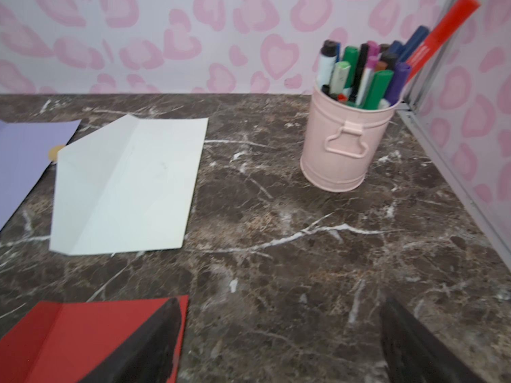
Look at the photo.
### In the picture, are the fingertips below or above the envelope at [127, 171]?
In the picture, the fingertips are below the envelope at [127, 171].

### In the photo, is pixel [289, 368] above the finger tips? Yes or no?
No.

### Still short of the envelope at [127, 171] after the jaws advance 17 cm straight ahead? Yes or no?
yes

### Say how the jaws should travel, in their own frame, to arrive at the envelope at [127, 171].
Move the gripper 20.6 cm left, 3.6 cm down and 21.3 cm forward.

